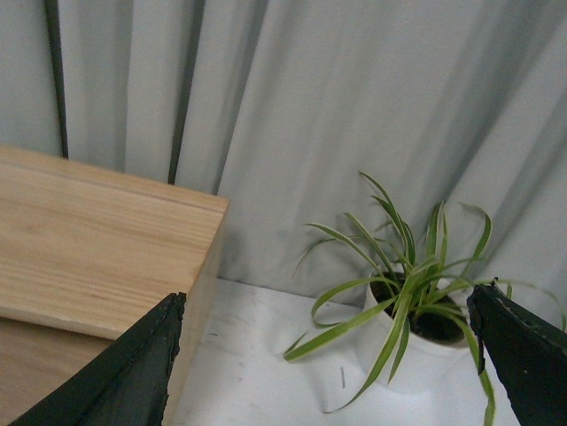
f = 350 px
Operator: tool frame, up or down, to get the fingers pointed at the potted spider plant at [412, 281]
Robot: Go down.
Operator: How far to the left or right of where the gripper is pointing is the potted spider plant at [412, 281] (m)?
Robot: It comes to 0.165 metres right.
